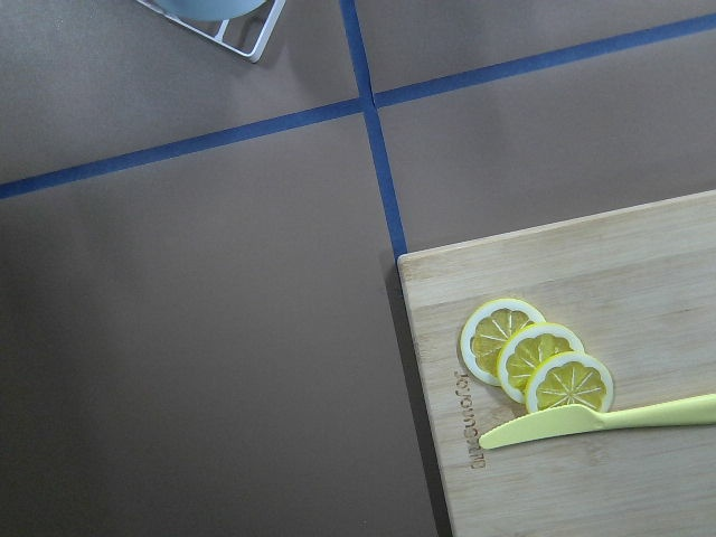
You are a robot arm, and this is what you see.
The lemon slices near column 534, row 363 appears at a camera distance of 35 centimeters.
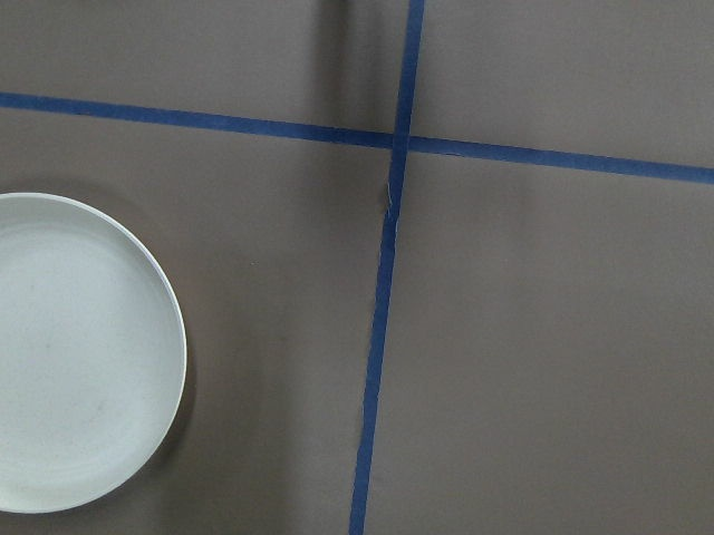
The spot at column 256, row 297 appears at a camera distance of 35 centimeters.
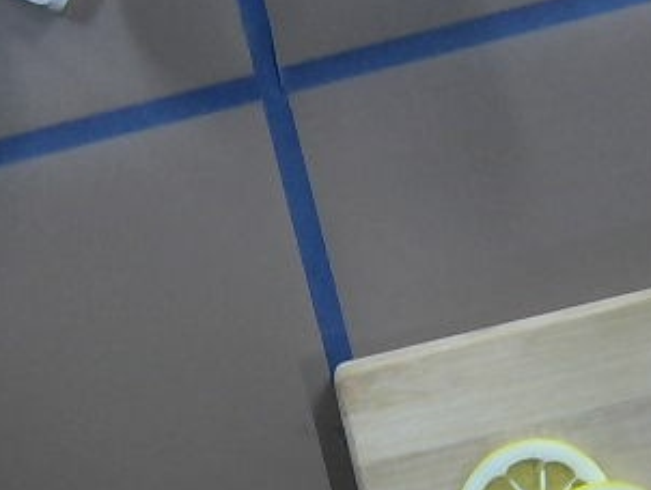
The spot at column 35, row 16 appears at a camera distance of 38 centimeters.
